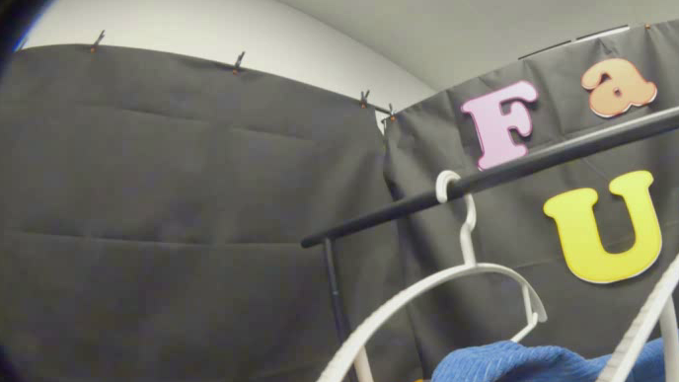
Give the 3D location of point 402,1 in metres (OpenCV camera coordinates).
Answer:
(0.303, -1.492, 1.793)

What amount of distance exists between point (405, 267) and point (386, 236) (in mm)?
138

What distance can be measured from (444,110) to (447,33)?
4.566 ft

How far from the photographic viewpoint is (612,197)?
59.6 cm

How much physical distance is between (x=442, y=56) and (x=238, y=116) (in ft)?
6.36

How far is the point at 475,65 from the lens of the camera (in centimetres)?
232.3

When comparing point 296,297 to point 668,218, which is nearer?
point 668,218

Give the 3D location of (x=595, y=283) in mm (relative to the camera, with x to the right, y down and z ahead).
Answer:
(627, 265, 564)

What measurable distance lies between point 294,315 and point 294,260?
0.590 ft

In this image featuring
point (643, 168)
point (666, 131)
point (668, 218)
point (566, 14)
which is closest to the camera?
point (666, 131)

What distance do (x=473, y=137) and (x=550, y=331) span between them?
0.76m

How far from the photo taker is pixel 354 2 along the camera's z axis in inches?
71.57

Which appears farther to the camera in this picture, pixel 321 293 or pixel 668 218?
pixel 321 293

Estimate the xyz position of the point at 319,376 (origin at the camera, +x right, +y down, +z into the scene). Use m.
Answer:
(-0.098, 0.578, 0.752)

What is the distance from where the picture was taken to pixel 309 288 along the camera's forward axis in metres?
0.88

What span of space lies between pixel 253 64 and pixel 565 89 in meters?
1.24

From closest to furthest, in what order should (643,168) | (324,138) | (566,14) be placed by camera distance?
(643,168) < (324,138) < (566,14)

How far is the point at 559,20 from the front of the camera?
66.10 inches

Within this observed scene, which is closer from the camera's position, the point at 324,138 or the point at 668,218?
the point at 668,218

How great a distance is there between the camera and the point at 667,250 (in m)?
0.44

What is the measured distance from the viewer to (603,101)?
66.7 cm

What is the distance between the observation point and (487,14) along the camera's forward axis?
1.80 metres

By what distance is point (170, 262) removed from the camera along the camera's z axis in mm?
705
